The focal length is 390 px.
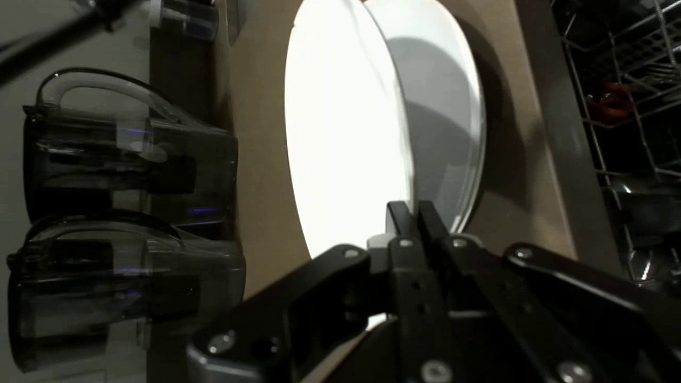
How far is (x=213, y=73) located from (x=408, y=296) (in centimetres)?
73.7

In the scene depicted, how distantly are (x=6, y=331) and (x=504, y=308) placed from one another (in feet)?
2.33

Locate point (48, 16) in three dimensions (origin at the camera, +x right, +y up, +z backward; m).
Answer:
(-0.502, 0.299, -0.664)

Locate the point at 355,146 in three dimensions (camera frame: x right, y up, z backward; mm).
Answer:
(8, 30, -254)

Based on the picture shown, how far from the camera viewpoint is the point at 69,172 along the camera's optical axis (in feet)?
1.66

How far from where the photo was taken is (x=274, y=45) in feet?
1.60

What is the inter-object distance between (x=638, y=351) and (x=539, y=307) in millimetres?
28

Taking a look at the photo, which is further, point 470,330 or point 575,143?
point 575,143

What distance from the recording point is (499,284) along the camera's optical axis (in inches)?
3.89

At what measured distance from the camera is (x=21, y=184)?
0.60m

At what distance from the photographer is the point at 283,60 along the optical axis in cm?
46.5

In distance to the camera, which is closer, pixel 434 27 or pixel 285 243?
pixel 434 27

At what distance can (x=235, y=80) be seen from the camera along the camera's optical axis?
24.36 inches

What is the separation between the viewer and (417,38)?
0.779 feet

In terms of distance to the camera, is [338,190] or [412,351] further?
[338,190]

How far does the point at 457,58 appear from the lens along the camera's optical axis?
0.682ft

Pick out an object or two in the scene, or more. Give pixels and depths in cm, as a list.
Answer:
- top white plate (345,122): 26.1 cm

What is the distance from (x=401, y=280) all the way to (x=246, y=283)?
48.3 centimetres
